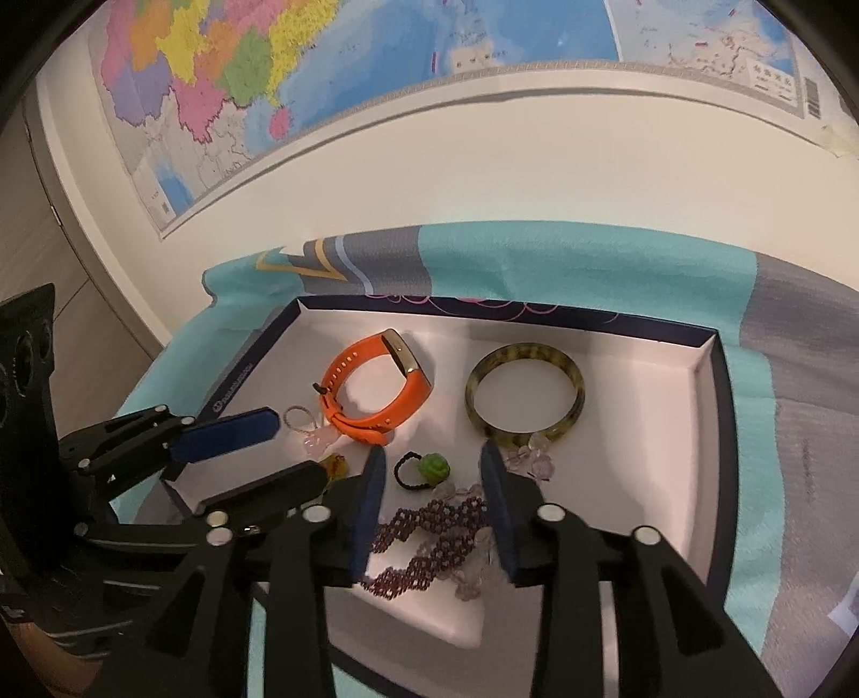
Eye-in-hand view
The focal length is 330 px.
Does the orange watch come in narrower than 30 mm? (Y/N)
N
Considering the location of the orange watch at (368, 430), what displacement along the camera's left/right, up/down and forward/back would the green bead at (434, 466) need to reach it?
33 mm to the left, then 14 mm up, then 16 mm forward
